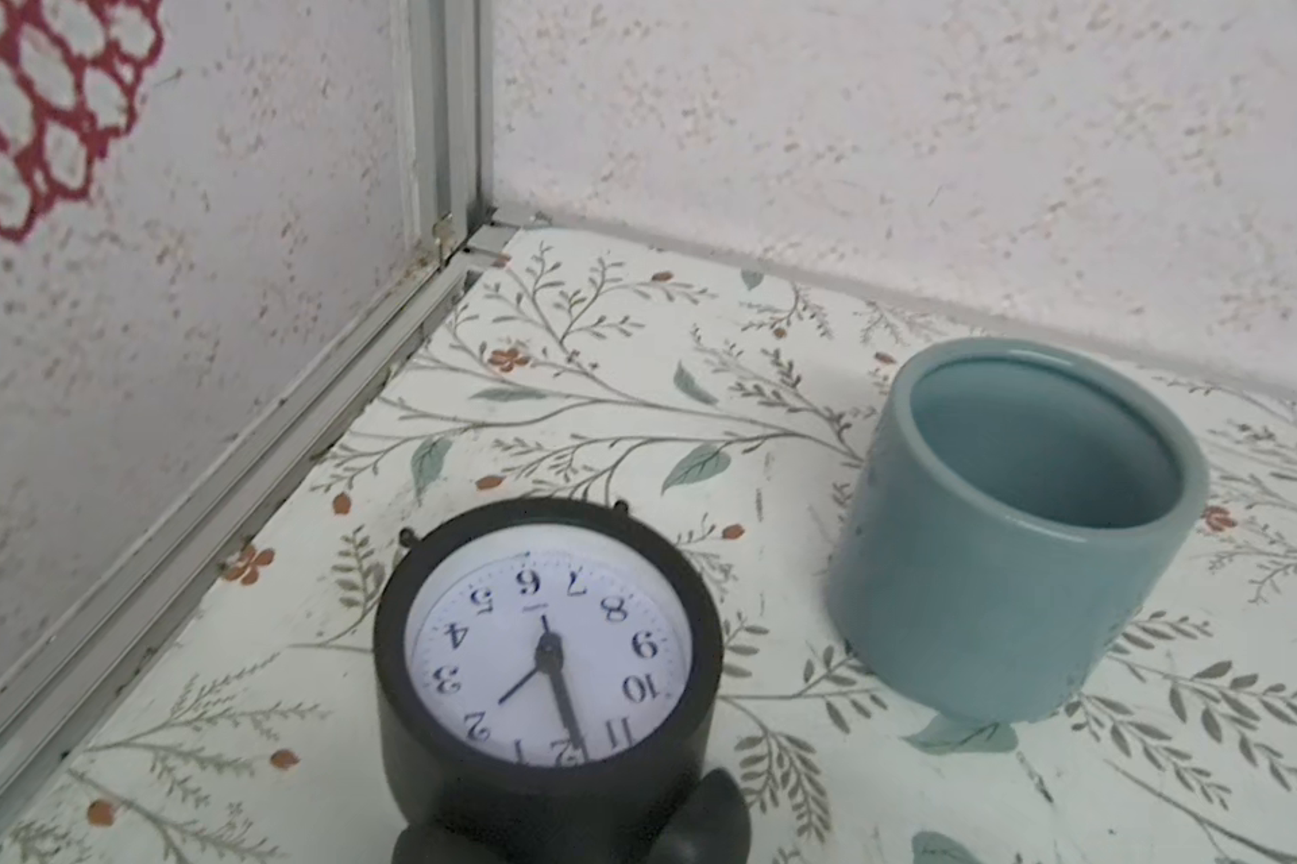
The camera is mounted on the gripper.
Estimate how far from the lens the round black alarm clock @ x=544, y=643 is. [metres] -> 0.231 metres.
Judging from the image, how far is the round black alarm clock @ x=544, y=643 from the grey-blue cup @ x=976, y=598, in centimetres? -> 10.9 centimetres.
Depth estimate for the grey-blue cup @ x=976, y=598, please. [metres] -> 0.227 metres.
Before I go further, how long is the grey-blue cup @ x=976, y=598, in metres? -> 0.099 metres.
